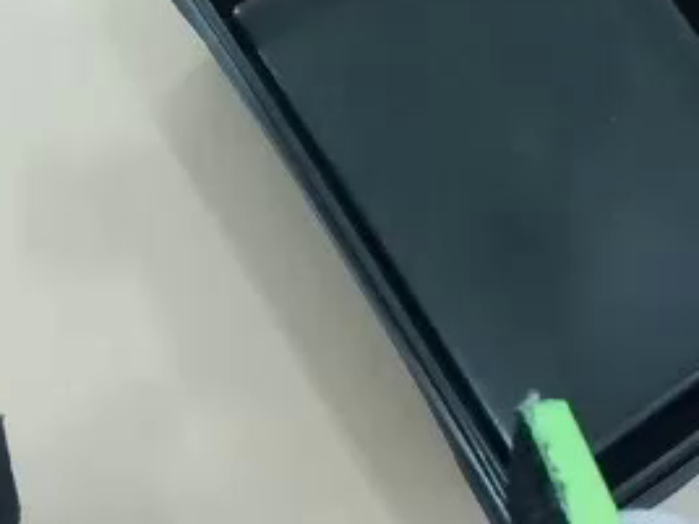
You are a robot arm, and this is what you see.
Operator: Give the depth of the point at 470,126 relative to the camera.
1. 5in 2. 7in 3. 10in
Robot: 3
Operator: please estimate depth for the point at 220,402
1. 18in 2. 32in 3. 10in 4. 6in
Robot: 3
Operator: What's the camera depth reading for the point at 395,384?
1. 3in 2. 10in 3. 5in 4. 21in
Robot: 2
